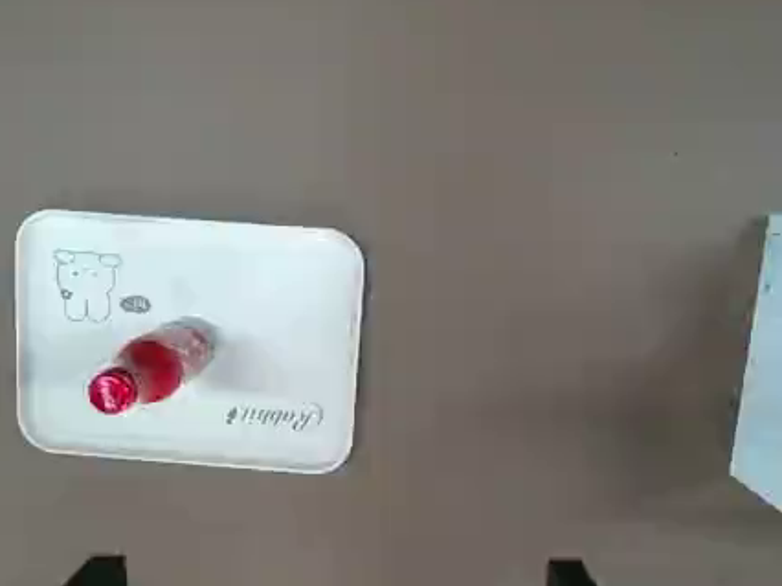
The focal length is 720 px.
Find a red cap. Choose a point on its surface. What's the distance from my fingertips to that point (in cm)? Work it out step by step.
Where the fingertips would meet: pixel (341, 570), depth ≈ 15.6 cm
Red cap: pixel (112, 388), depth ≈ 46.2 cm
Forward = object depth - fingertip depth = 46.2 - 15.6 = 30.6 cm
Right of the fingertips ≈ -16.5 cm
Down from the fingertips ≈ -1.8 cm
Distance = sqrt(forward^2 + right^2 + down^2) = sqrt(30.6^2 + (-16.5)^2 + (-1.8)^2) = 34.8 cm
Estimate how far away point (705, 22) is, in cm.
58.7
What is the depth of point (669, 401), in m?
0.640
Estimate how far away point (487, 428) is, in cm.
64.8
